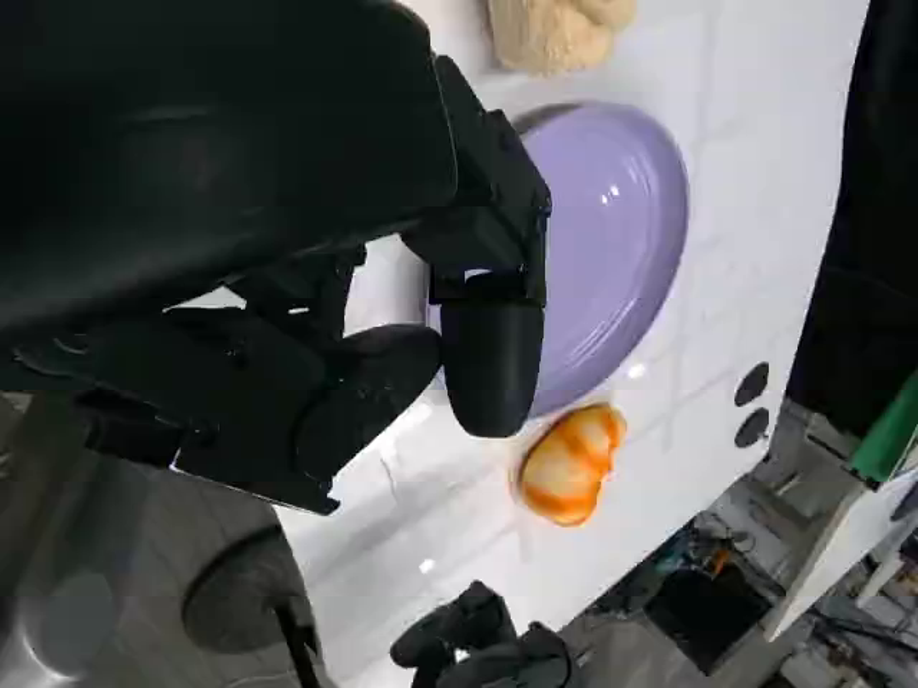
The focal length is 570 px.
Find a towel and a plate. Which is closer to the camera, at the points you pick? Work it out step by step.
Towel: pixel (552, 32), depth ~ 22.5 cm
Plate: pixel (610, 237), depth ~ 35.9 cm
Compare the depths: 22.5 < 35.9
Closer to the camera: towel
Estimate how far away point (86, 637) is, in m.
0.357
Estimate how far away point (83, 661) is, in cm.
35.0
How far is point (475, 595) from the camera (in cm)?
31.4
